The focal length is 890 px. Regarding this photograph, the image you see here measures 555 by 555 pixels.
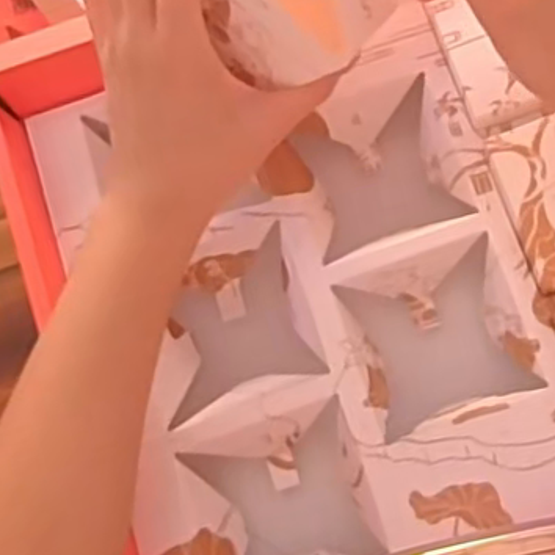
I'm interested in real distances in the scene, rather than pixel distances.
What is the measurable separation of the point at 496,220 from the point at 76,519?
9.74 inches

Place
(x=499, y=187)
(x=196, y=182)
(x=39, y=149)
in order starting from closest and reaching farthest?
1. (x=196, y=182)
2. (x=499, y=187)
3. (x=39, y=149)

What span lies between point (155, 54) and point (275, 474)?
224 millimetres

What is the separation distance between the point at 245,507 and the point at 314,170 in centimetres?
19.2

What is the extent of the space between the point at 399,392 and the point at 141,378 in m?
0.140

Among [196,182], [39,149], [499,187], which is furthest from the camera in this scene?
[39,149]

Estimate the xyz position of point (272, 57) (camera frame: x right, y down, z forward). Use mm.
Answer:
(-2, -99, 403)

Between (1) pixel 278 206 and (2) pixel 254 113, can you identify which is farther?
(1) pixel 278 206

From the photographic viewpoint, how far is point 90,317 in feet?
1.355

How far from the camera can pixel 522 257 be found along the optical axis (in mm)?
448

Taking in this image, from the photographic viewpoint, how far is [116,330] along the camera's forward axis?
41.5cm

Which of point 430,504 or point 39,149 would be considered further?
point 39,149

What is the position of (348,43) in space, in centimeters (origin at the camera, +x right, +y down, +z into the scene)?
(3.2, -10.2, 38.6)

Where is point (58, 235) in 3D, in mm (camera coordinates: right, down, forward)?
(-116, -22, 507)

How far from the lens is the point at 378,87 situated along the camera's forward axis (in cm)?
49.6

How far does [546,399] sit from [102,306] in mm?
216

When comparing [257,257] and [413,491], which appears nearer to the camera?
[413,491]

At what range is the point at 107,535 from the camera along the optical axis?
0.411 metres

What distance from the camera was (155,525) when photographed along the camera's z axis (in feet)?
1.488

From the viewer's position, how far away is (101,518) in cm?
41.0

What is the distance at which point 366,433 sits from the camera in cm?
44.1

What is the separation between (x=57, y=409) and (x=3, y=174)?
0.146 metres

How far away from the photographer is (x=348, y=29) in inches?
15.15
